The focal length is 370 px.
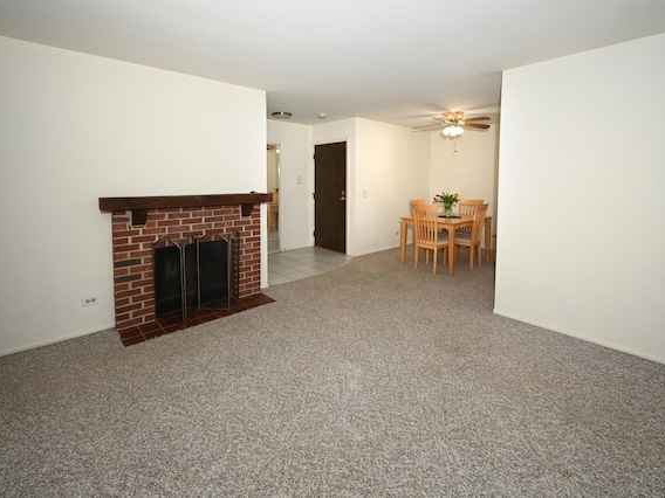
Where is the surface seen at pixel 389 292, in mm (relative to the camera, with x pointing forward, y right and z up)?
(4270, 662, -510)

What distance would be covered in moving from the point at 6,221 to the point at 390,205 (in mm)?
5399

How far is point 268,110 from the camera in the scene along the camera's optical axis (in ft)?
17.4

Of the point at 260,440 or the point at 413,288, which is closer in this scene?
the point at 260,440

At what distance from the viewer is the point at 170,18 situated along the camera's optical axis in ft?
7.66

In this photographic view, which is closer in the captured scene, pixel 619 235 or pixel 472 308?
pixel 619 235

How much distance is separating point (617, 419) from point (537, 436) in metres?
0.54

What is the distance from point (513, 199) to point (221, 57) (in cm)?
287

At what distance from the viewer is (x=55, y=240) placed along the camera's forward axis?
2.91m

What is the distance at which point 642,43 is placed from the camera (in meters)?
2.61

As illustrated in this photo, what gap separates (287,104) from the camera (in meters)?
4.86

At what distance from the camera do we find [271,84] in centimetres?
386

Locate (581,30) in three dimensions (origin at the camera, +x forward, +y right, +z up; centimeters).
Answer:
(249, 169, 149)

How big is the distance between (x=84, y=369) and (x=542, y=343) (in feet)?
11.3

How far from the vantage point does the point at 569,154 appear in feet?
9.90

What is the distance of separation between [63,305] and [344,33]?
3047 millimetres

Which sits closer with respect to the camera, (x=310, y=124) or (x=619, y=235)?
(x=619, y=235)

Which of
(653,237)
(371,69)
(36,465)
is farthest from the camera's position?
(371,69)

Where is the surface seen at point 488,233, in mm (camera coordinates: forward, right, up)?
(6426, 2742, 279)

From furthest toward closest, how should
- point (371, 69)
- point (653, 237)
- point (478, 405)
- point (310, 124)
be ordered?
point (310, 124) > point (371, 69) > point (653, 237) > point (478, 405)

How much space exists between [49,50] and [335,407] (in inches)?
131

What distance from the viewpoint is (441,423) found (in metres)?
1.98

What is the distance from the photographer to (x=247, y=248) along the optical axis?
4090mm
